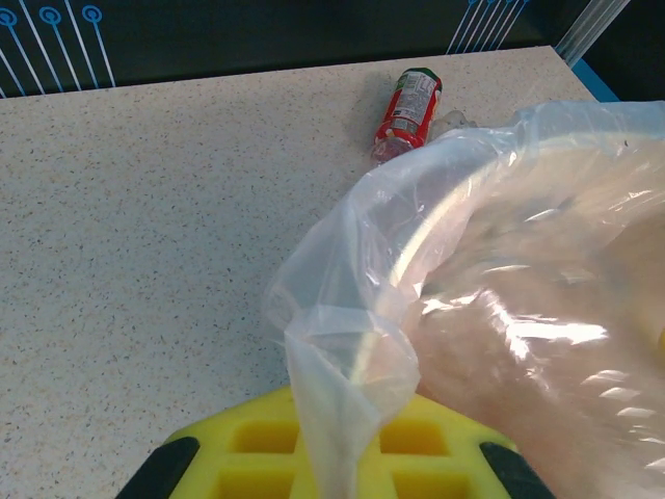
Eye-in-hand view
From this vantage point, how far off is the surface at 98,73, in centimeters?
I'd say 46.1 cm.
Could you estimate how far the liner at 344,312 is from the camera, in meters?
0.070 m from the camera.
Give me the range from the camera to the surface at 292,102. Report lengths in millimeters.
526 mm.
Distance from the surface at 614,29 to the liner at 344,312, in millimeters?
884 mm
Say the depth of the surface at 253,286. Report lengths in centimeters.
Depth: 39.8 cm.
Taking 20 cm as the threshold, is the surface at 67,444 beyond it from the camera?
Yes
